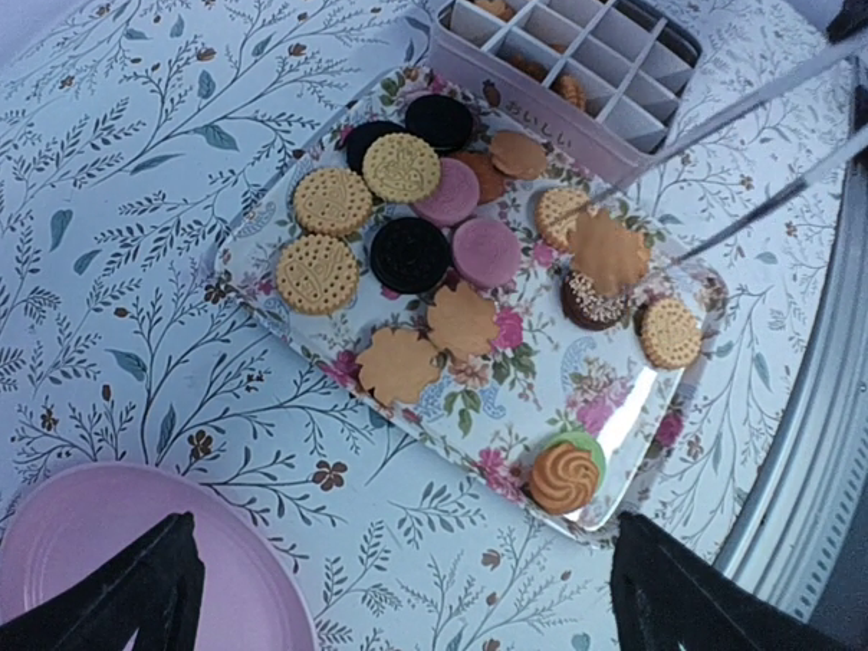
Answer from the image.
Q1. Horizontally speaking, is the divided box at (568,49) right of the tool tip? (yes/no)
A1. Yes

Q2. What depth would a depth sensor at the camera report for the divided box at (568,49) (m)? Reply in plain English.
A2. From the lens, the divided box at (568,49) is about 0.305 metres away.

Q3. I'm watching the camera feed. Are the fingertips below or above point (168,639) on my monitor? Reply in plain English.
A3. In the photo, the fingertips are above point (168,639).

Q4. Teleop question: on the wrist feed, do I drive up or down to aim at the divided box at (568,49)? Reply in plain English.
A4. To point right at the divided box at (568,49), the image-frame shift for the gripper is up.

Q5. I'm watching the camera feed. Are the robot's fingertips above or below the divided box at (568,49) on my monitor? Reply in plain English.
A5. In the photo, the robot's fingertips are below the divided box at (568,49).

